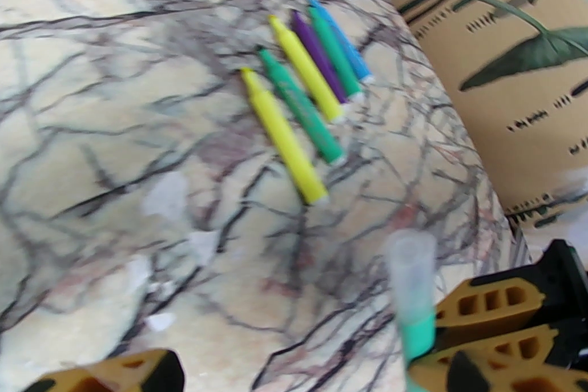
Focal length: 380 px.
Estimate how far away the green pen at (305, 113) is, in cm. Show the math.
Real span ~ 12.3 cm
Edge pixels: (259, 46), (340, 164)
Apparent span = sqrt((340 - 259)**2 + (164 - 46)**2) = 143 px
Distance = focal length * real span / apparent span = 380 * 12.3 / 143 = 32.7 cm
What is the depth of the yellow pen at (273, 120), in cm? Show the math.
Real span ~ 11.8 cm
Edge pixels: (244, 68), (318, 201)
Apparent span = sqrt((318 - 244)**2 + (201 - 68)**2) = 152 px
Distance = focal length * real span / apparent span = 380 * 11.8 / 152 = 29.5 cm
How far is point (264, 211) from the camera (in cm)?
26.5
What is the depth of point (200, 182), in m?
0.237
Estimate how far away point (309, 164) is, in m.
0.291
